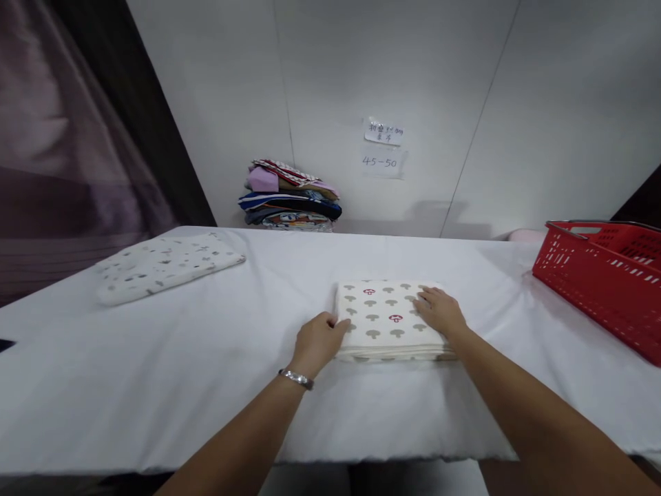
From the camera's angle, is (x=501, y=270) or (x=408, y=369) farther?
(x=501, y=270)

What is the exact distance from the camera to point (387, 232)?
1.491 metres

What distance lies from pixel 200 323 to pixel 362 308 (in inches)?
13.40

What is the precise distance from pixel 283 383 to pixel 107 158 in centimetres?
160.8

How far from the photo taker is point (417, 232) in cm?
148.9

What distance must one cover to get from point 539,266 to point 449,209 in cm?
94.4

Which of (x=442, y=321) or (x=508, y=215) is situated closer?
(x=442, y=321)

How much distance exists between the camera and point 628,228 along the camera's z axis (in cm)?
48.0

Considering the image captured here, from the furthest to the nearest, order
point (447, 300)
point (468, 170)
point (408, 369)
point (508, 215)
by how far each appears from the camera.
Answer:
1. point (508, 215)
2. point (468, 170)
3. point (447, 300)
4. point (408, 369)

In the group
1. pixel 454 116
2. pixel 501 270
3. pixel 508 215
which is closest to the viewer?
pixel 501 270

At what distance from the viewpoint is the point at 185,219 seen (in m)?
1.680

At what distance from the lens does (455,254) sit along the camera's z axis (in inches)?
29.50

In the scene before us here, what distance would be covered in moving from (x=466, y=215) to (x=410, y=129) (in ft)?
2.712

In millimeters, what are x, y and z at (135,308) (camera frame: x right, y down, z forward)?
(-418, 178, 578)

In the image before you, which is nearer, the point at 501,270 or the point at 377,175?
the point at 501,270

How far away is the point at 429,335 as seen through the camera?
39.2 centimetres

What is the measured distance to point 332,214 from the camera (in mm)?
1095

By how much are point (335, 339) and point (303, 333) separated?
5.5cm

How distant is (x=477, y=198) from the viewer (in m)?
1.305

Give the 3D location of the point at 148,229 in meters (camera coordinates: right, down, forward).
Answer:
(-1.041, -0.145, 1.535)

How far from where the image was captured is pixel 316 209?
1.083m

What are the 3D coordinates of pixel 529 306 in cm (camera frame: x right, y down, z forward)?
(53.1, 21.0, 47.3)

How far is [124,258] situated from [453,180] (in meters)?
1.574
